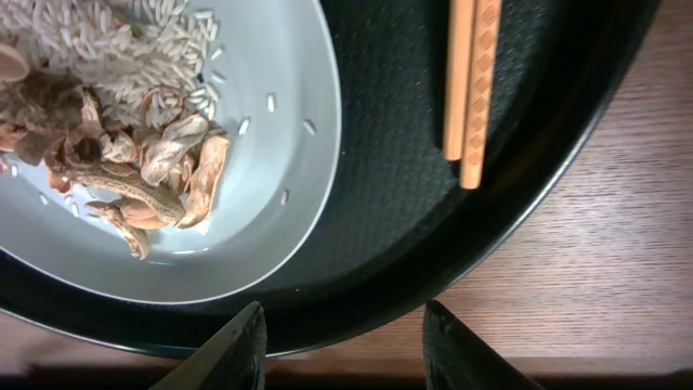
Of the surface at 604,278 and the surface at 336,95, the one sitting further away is the surface at 604,278.
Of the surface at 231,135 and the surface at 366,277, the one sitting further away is the surface at 366,277.
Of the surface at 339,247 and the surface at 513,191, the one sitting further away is the surface at 339,247.
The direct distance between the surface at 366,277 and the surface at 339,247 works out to 0.022 m.
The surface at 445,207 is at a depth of 0.155 m.
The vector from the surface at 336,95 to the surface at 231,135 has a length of 0.051 m.
